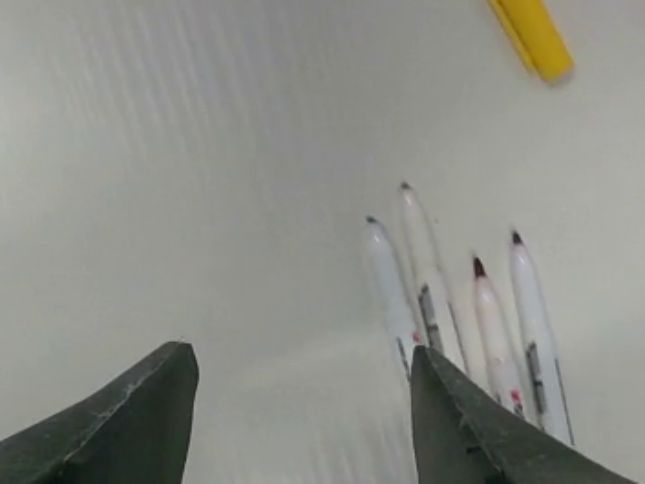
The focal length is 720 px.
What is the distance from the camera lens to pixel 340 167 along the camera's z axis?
0.762ft

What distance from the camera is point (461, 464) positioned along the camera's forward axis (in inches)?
3.72

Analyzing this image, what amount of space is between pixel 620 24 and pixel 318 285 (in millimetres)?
140

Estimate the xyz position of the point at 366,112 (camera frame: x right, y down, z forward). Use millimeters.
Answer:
(14, -42, 234)

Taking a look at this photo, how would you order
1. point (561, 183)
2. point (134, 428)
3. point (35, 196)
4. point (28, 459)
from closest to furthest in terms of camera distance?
point (28, 459) < point (134, 428) < point (35, 196) < point (561, 183)

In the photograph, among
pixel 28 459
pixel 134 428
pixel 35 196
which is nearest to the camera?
pixel 28 459

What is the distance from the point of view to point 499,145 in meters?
0.242

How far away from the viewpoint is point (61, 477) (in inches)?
3.12

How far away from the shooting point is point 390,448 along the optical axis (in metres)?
0.233

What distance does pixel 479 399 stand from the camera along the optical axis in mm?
111

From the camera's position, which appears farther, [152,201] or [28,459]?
[152,201]

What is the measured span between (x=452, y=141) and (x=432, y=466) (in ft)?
0.473

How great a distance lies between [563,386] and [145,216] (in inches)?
5.96

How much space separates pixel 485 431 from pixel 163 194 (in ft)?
0.495

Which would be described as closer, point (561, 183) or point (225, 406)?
point (225, 406)

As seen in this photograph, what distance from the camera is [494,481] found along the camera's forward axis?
0.078 m

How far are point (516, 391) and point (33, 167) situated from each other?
0.168 meters

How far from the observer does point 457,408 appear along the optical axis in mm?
106

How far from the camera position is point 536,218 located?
9.62 inches

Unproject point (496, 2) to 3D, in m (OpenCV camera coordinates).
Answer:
(0.058, -0.080, 0.241)

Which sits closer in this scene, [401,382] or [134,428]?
[134,428]

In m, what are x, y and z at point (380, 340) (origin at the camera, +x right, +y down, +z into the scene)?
(0.019, 0.032, 0.233)

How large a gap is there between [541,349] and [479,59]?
0.326 feet
